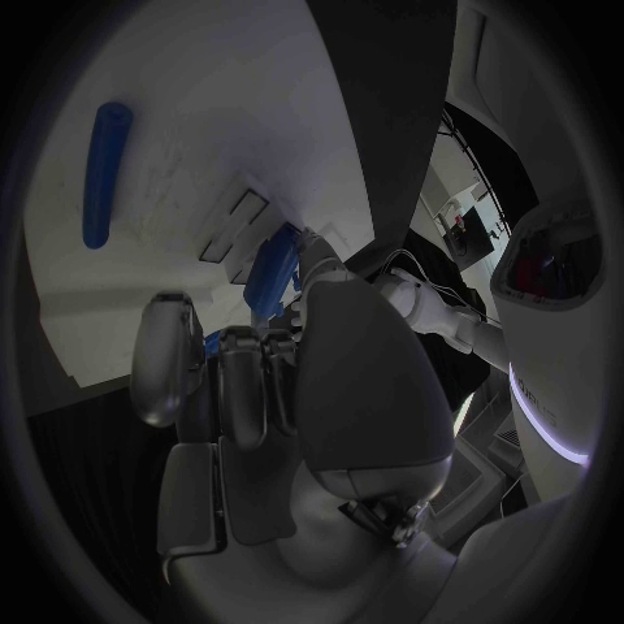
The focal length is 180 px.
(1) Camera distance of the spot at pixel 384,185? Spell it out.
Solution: sixteen centimetres
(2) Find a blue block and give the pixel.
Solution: 272,273
